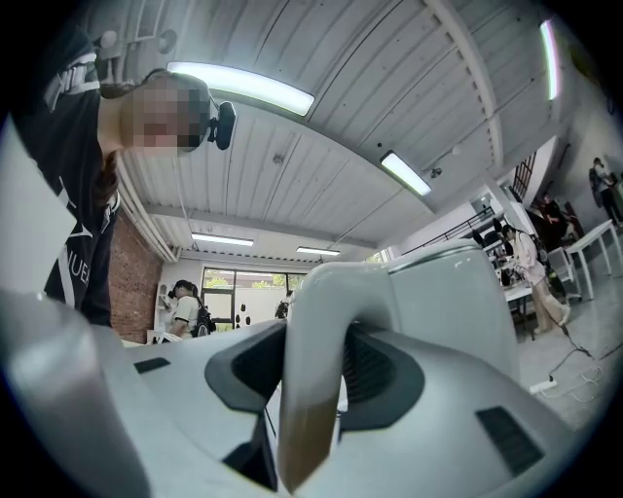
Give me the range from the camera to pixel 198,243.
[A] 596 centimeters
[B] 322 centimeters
[B] 322 centimeters
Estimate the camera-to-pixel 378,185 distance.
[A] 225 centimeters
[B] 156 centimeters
[A] 225 centimeters
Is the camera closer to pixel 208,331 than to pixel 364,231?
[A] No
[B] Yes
[B] Yes
